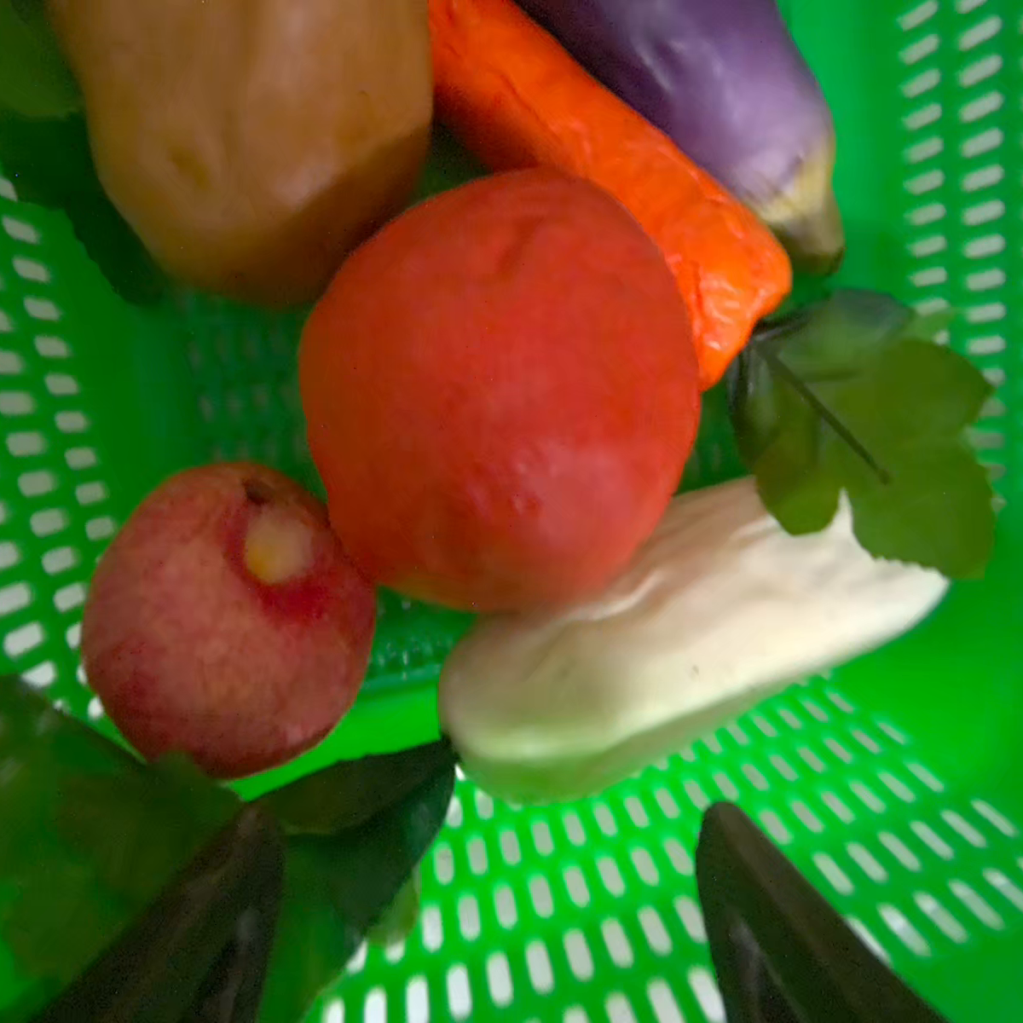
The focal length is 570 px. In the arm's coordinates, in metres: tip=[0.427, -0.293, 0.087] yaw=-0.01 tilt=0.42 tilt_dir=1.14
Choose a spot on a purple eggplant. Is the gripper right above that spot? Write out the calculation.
Purple eggplant: pixel (701, 61)
Going straight down, the gripper lands at: (470, 779)
Error right in the image ≈ 0.048 m
Error up in the image ≈ 0.132 m
Image right, in the arm's axes = (cos(yaw), sin(yaw)) = (cos(-0.01), sin(-0.01)) = (1.000, -0.010)
Image up, in the arm's axes = (-sin(yaw), cos(yaw)) = (0.010, 1.000)
Move = error right × image right + error up × image up = 0.048 × (1.000, -0.010) + 0.132 × (0.010, 1.000) = (0.049, 0.132) m
New position = tip + move = (0.427, -0.293) + (0.049, 0.132) = (0.476, -0.161) m
Distance to move = √(0.049² + 0.132²) = 0.141 m
Lined up (within 0.02 m)? 0.141 ≥ 0.02, so no
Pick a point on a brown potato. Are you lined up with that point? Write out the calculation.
Brown potato: pixel (257, 108)
Going straight down, the gripper lands at: (470, 779)
Error right in the image ≈ -0.034 m
Error up in the image ≈ 0.109 m
Image right, in the arm's axes = (cos(yaw), sin(yaw)) = (cos(-0.01), sin(-0.01)) = (1.000, -0.010)
Image up, in the arm's axes = (-sin(yaw), cos(yaw)) = (0.010, 1.000)
Move = error right × image right + error up × image up = -0.034 × (1.000, -0.010) + 0.109 × (0.010, 1.000) = (-0.033, 0.109) m
New position = tip + move = (0.427, -0.293) + (-0.033, 0.109) = (0.394, -0.184) m
Distance to move = √((-0.033)² + 0.109²) = 0.114 m
Lined up (within 0.02 m)? 0.114 ≥ 0.02, so no
